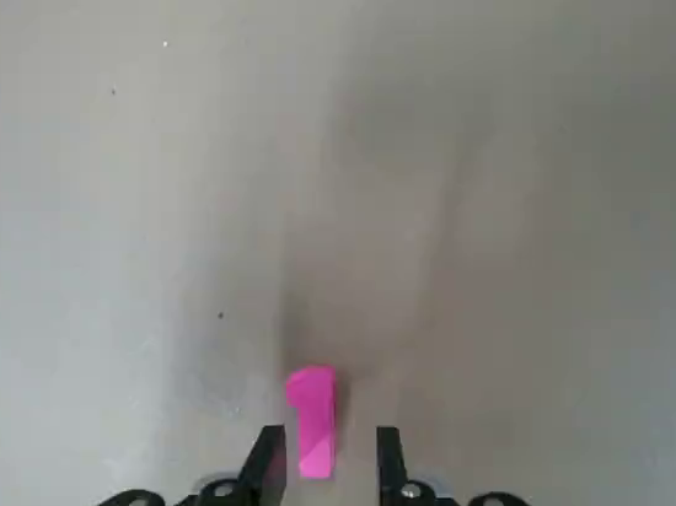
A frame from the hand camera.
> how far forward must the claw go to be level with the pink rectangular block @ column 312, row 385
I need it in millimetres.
14 millimetres
